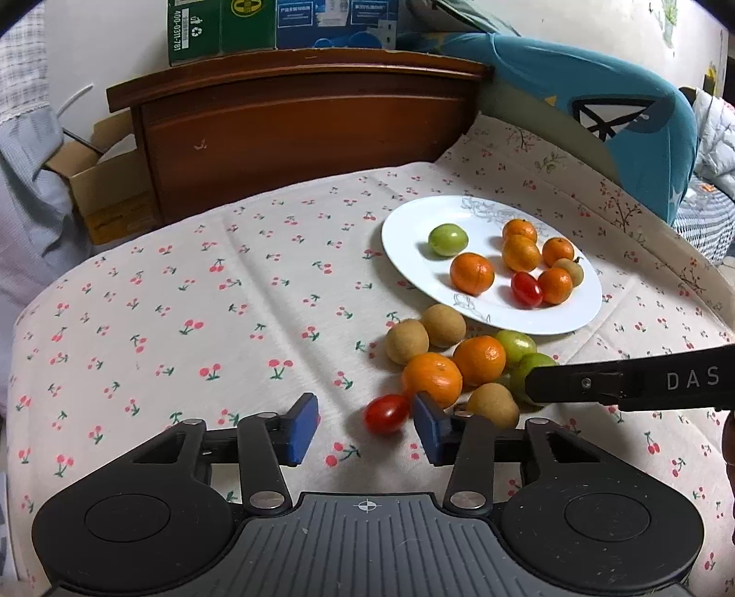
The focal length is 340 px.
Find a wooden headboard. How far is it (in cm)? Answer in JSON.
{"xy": [228, 129], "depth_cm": 31.7}
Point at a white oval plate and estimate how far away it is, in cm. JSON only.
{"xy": [407, 228], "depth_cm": 29.7}
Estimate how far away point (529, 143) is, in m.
0.37
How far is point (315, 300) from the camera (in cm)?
23.9
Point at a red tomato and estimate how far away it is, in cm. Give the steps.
Location: (386, 413)
Edges: (386, 395), (386, 434)
Apparent size = 434 - 395 = 39 px
Actual size ≈ 2.0 cm
Depth = focal length * actual size / apparent size = 340 * 2.0 / 39 = 17.4 cm
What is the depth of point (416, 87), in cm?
37.4
